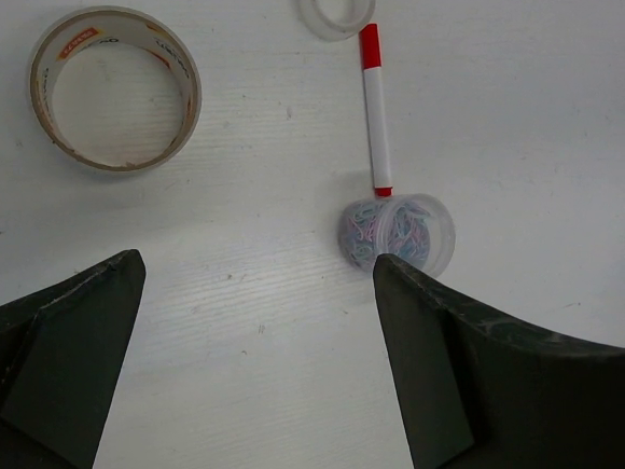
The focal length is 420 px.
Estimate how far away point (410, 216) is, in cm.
28.1
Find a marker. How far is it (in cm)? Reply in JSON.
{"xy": [379, 145], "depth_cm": 31.0}
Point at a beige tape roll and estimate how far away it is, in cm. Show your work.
Location: (82, 29)
Edges: (29, 88), (200, 88)
Span in the image = 200 − 29 = 171 px
True span ≈ 8.3 cm
Distance from the camera = focal length × true span ÷ span in the image = 420 × 8.3 ÷ 171 = 20.4 cm
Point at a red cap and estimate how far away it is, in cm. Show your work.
Location: (370, 35)
Edges: (368, 25), (372, 67)
Span in the image = √((372 − 368)² + (67 − 25)²) = 42 px
True span ≈ 2.9 cm
Distance from the camera = focal length × true span ÷ span in the image = 420 × 2.9 ÷ 42 = 29.0 cm
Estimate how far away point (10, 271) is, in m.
0.244
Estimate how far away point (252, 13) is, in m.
0.278
